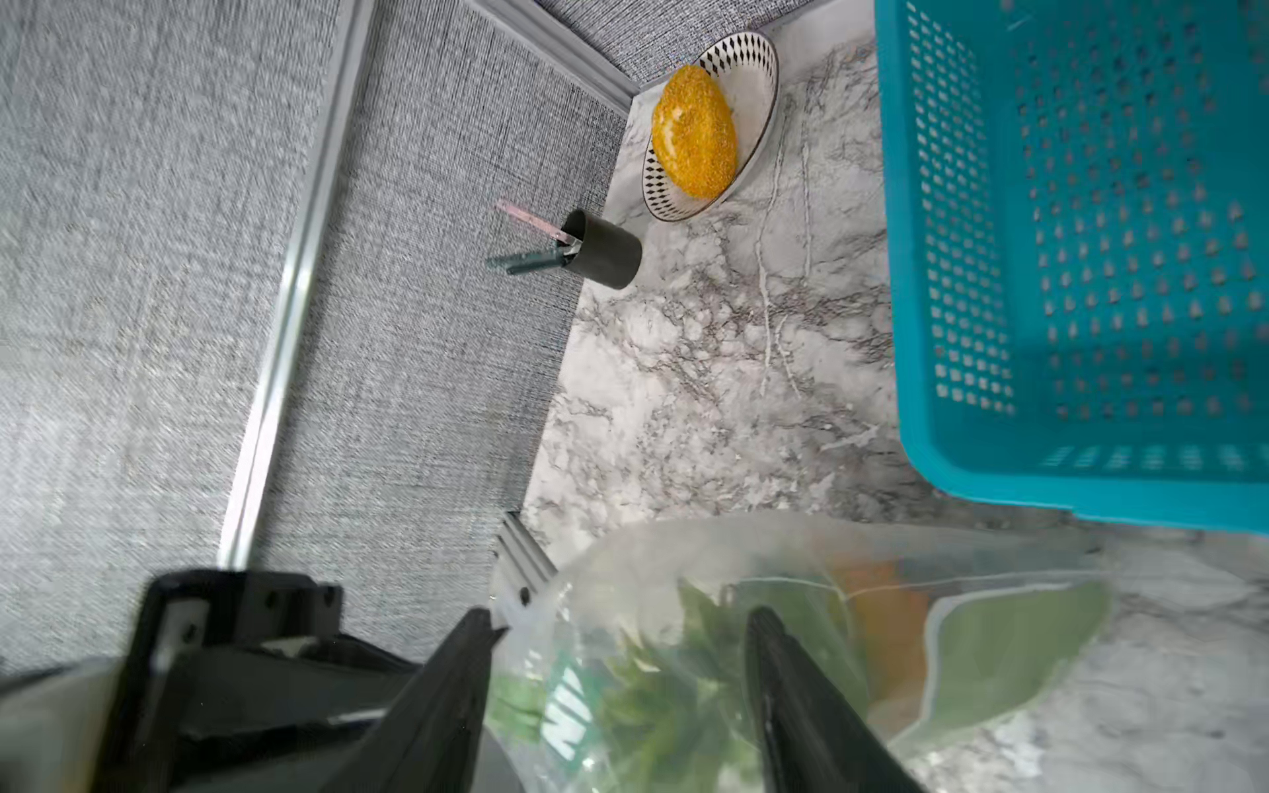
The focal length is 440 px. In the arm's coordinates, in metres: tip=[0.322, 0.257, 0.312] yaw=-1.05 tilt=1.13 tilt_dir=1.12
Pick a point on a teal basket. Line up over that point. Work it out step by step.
Teal basket: at (1077, 122)
Going straight down, the gripper lands at: (1000, 599)
Offset right in the picture ≈ 0.109 m
Offset up in the picture ≈ 0.262 m
Picture right, in the arm's axes = (cos(yaw), sin(yaw)) = (cos(-1.05), sin(-1.05)) = (0.498, -0.867)
Picture up, in the arm's axes = (-sin(yaw), cos(yaw)) = (0.867, 0.498)
Move = offset right × picture right + offset up × picture up = 0.109 × (0.498, -0.867) + 0.262 × (0.867, 0.498) = (0.281, 0.036) m
Goal = tip + move = (0.322, 0.257) + (0.281, 0.036) = (0.603, 0.293) m
Distance to move = √(0.281² + 0.036²) = 0.283 m
Lined up already (within 0.02 m)? 0.283 ≥ 0.02, so no
